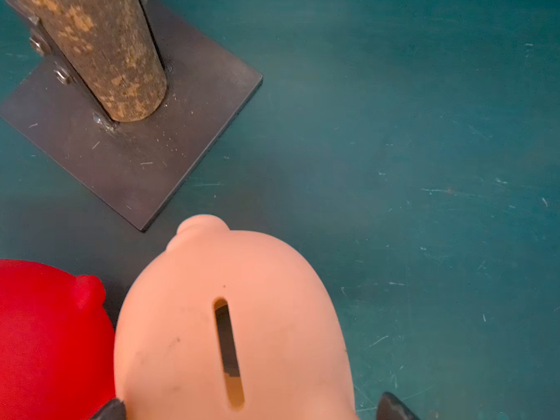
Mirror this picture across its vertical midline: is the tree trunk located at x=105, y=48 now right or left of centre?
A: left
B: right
B
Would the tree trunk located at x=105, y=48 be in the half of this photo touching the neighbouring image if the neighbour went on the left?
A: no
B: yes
B
